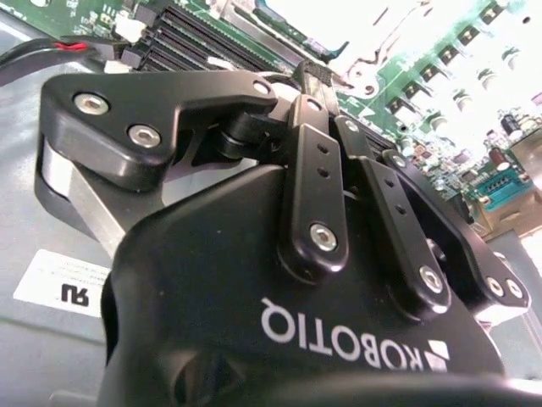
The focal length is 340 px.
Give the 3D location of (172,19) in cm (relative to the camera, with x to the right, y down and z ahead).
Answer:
(-4.2, -7.8, 14.3)

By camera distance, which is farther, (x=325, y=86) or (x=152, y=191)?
(x=325, y=86)

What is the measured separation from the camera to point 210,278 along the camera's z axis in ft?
0.180

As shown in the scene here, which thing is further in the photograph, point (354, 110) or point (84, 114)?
point (354, 110)

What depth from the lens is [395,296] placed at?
0.224 feet

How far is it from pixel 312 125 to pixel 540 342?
0.153 meters

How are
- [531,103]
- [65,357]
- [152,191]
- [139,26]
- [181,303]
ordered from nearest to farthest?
[181,303] < [152,191] < [65,357] < [139,26] < [531,103]

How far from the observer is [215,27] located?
148 millimetres

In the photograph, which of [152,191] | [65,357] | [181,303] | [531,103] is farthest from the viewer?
[531,103]

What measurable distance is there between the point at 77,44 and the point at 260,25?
75mm

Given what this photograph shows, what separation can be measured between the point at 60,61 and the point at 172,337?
12.4 cm

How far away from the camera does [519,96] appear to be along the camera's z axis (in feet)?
0.537

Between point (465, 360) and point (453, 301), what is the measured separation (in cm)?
1.4

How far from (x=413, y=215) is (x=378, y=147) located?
10.8cm

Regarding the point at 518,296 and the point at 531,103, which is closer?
the point at 518,296

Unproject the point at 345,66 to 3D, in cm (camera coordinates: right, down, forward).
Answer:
(3.4, -6.2, 15.3)

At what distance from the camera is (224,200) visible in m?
0.069

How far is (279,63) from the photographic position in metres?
0.157

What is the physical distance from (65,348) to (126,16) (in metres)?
0.134

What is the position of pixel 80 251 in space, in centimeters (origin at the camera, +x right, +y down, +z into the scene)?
(-6.4, 1.6, 11.2)

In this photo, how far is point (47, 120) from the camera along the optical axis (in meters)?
0.065

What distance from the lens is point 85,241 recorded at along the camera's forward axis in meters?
0.115

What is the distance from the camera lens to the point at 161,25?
14.4 centimetres
